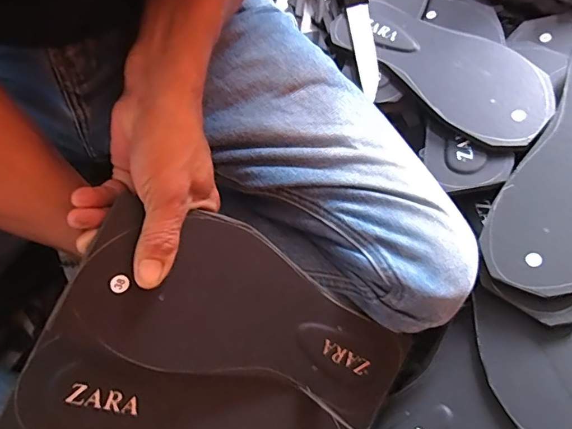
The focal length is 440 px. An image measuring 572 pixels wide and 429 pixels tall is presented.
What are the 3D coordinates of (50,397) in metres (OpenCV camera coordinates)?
(-0.150, 0.117, 0.291)

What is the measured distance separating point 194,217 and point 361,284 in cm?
13.8

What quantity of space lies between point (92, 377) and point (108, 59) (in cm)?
23.5

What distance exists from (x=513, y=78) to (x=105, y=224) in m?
0.37

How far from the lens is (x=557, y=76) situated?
384 millimetres

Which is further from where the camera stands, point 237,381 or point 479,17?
point 479,17

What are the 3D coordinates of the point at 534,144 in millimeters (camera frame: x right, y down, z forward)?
(218, -62, 368)

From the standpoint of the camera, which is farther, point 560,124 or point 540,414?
point 560,124

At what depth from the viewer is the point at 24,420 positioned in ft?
0.95

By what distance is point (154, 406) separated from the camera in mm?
310

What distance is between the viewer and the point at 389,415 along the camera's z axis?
36.8 centimetres

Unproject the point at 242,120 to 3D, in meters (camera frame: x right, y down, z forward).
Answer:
(-0.035, -0.079, 0.360)

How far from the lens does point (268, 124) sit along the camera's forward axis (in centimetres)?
35.5

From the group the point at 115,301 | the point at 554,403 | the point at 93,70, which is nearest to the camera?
the point at 115,301

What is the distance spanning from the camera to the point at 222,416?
12.72 inches

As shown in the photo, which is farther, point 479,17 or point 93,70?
point 479,17

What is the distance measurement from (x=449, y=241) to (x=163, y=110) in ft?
0.71

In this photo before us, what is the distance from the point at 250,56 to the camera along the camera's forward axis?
1.216 ft

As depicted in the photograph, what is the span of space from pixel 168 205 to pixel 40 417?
6.45 inches

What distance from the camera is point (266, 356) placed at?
320 mm

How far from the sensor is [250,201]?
378mm

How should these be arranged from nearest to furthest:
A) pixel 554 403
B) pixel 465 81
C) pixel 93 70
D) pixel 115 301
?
1. pixel 115 301
2. pixel 554 403
3. pixel 93 70
4. pixel 465 81

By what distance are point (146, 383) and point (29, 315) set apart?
0.729 ft
